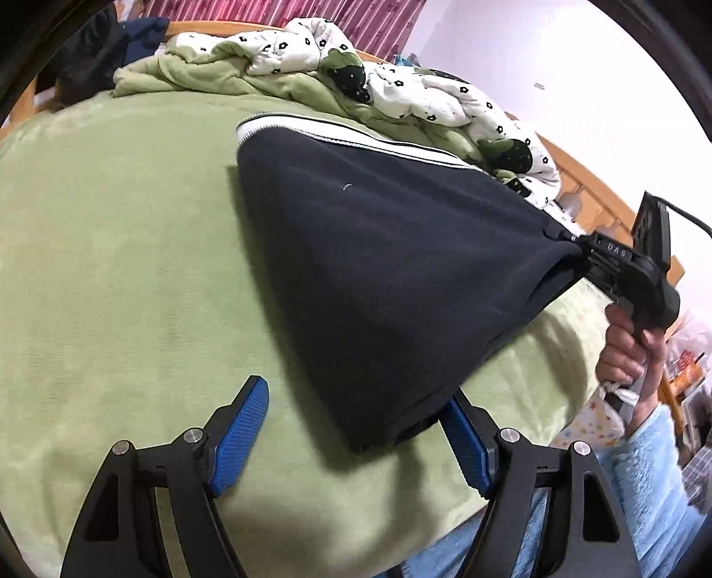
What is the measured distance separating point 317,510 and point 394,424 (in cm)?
4.7

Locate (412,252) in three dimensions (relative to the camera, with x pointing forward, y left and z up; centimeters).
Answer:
(13.7, -3.1, 2.9)

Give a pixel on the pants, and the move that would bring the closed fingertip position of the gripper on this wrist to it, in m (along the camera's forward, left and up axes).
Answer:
(378,284), offset (-0.011, -0.012, 0.045)

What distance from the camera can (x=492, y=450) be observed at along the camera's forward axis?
66mm

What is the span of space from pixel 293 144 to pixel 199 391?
0.166 m

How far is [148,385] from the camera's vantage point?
84 millimetres

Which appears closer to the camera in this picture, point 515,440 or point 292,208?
point 515,440

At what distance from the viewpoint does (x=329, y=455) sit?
0.101 metres

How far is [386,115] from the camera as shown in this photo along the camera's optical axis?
62.5cm

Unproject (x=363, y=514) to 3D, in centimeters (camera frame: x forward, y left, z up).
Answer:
(8.9, -0.5, -8.5)

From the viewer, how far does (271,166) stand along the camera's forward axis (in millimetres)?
157

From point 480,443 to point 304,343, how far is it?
3.38 inches

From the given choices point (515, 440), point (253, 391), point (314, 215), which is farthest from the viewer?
point (314, 215)

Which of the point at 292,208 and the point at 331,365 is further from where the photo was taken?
the point at 292,208

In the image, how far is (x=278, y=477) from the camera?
8.7cm

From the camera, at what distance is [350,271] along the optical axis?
122mm

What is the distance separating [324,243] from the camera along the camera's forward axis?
129 mm

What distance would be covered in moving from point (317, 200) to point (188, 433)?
0.129 metres
